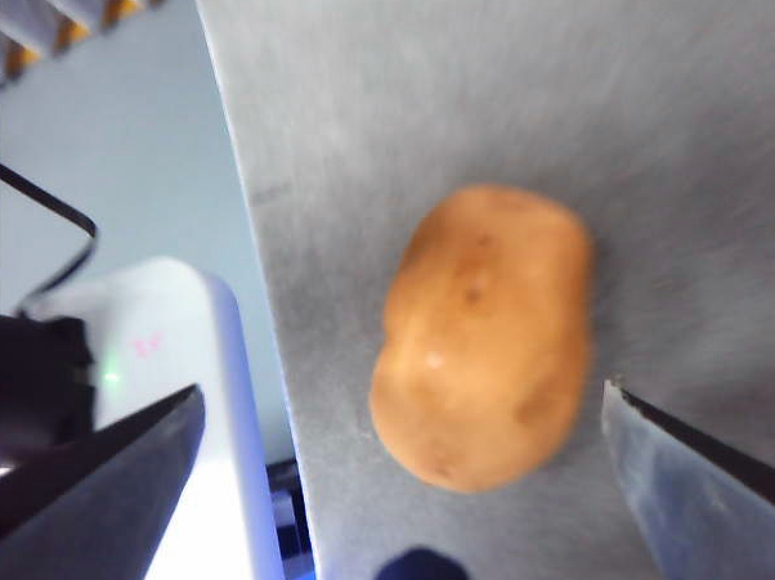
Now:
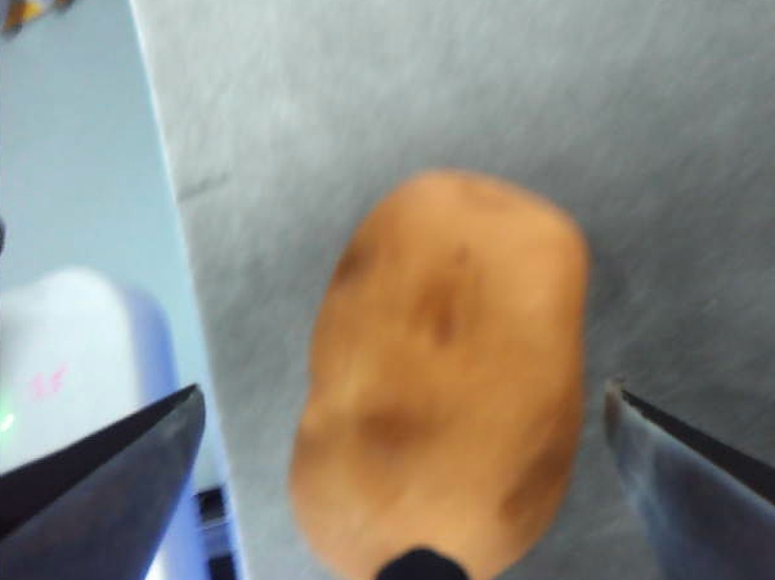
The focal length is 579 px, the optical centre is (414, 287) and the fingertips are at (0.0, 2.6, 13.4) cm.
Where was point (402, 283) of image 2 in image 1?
[443, 263]
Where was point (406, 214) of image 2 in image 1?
[449, 216]
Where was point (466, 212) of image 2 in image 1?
[493, 212]
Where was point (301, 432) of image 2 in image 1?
[375, 370]
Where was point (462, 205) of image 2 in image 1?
[490, 208]
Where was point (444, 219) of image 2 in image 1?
[476, 217]
